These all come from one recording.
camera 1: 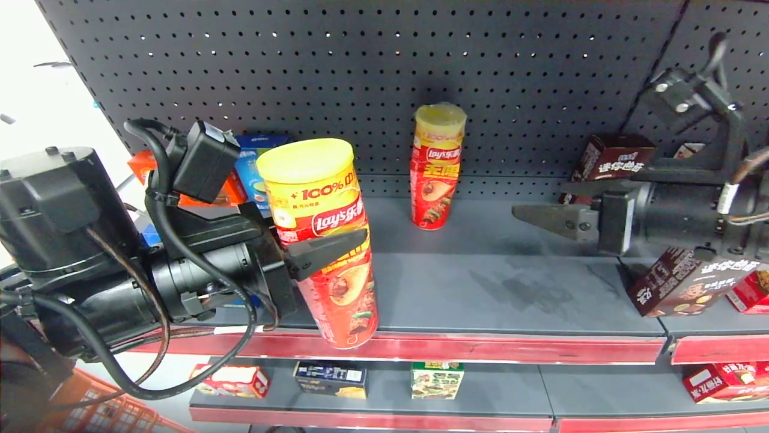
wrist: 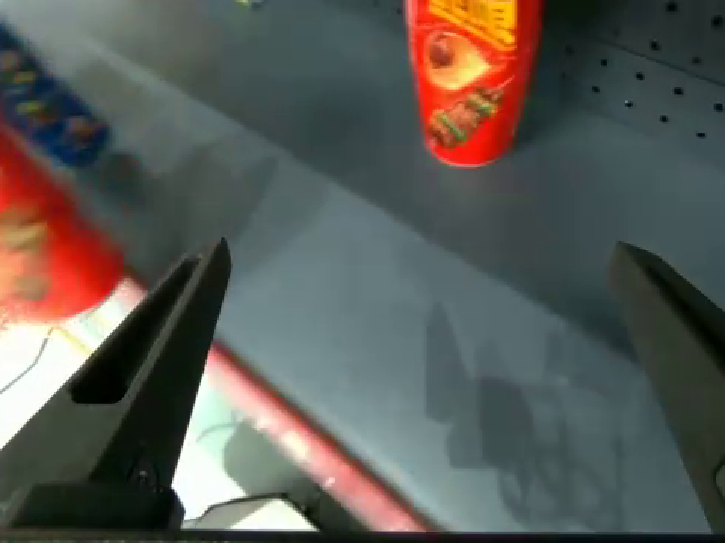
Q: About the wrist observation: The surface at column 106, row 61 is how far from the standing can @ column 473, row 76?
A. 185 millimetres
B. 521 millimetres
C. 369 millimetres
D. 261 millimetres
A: C.
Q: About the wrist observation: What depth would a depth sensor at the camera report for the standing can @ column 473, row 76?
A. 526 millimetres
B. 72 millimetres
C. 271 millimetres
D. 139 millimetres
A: C.
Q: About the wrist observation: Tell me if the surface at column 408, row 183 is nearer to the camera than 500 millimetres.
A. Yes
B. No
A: A.
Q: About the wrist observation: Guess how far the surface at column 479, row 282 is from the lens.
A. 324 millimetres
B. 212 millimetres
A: A.
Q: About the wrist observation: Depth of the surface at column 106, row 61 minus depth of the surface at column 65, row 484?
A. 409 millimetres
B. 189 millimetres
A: A.
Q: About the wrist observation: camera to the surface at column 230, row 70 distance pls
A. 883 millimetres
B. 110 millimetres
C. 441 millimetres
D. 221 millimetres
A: C.
